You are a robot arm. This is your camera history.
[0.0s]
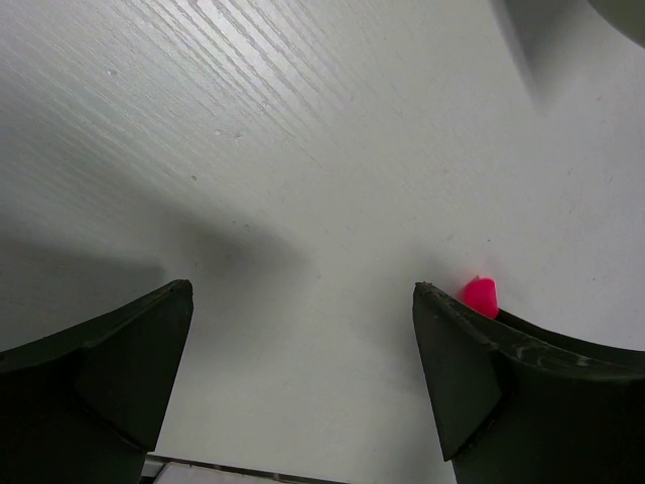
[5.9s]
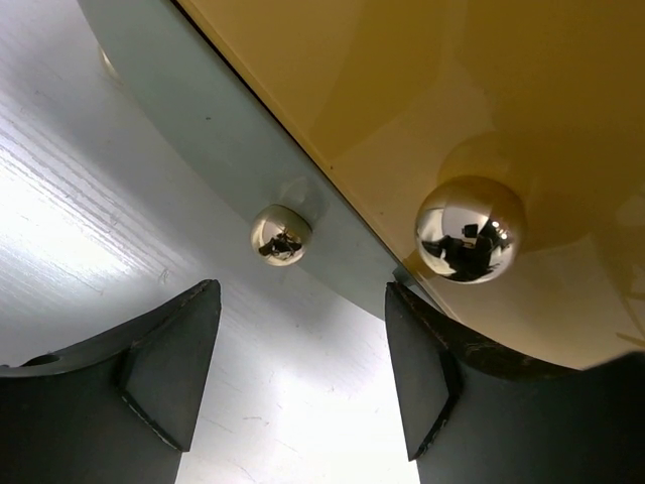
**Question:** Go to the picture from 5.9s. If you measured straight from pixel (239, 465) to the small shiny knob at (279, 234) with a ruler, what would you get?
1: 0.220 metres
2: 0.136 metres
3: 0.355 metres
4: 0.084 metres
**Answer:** 2: 0.136 metres

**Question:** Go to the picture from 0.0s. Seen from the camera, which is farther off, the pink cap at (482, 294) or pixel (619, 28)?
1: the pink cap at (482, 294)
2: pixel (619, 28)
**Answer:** 1: the pink cap at (482, 294)

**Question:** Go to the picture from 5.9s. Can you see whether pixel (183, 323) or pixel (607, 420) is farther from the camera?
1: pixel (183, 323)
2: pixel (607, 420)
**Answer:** 1: pixel (183, 323)

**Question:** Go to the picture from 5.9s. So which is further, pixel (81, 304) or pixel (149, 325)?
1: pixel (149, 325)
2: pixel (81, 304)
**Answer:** 2: pixel (81, 304)

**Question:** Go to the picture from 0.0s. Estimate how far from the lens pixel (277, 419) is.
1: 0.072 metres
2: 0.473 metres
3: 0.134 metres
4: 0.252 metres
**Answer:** 4: 0.252 metres

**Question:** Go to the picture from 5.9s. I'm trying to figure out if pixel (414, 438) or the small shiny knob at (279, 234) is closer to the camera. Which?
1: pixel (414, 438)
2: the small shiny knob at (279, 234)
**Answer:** 1: pixel (414, 438)

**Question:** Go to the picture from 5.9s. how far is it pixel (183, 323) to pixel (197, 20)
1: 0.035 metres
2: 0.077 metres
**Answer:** 2: 0.077 metres

